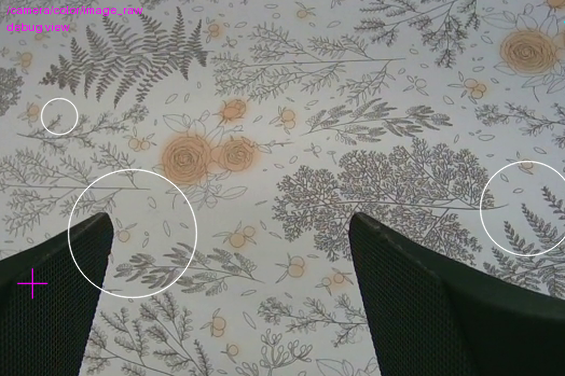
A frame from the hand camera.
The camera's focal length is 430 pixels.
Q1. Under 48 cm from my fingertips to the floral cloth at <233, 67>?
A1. Yes.

